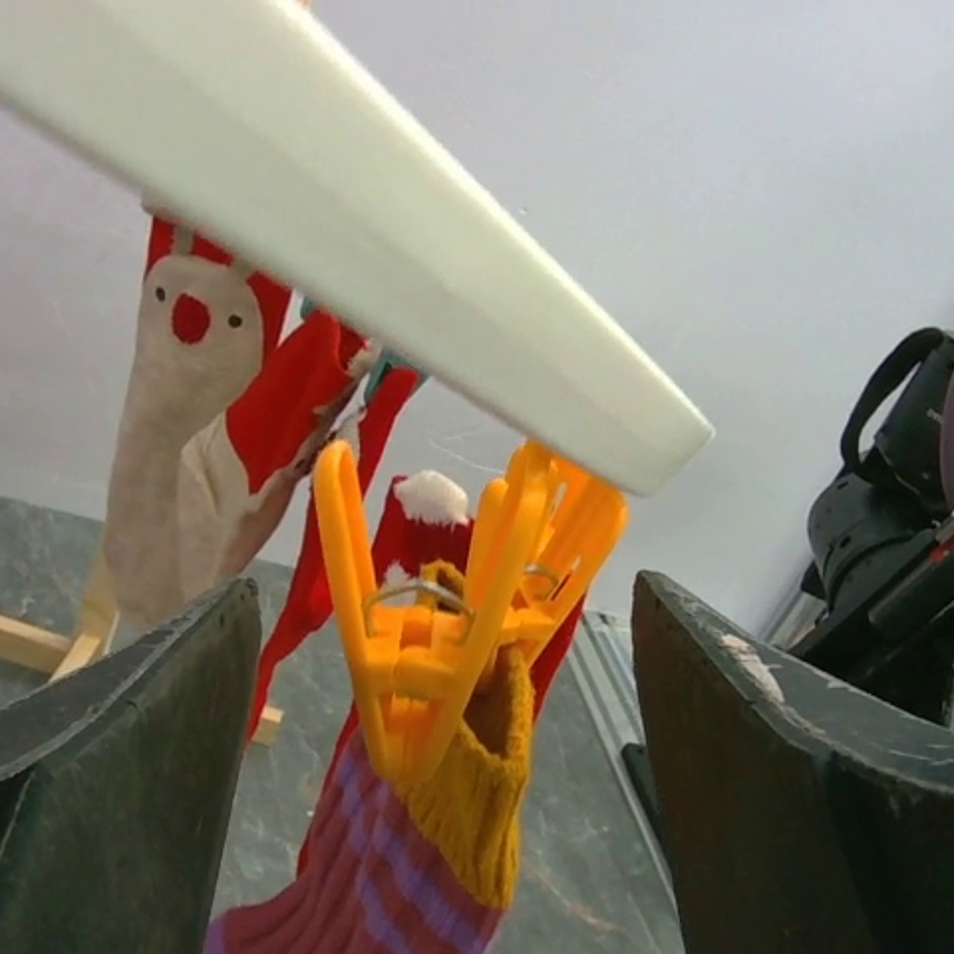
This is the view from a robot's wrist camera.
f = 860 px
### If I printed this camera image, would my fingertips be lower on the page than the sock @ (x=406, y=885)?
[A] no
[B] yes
[A] no

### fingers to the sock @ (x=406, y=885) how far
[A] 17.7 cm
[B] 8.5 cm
[B] 8.5 cm

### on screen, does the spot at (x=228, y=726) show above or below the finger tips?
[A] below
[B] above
[A] below

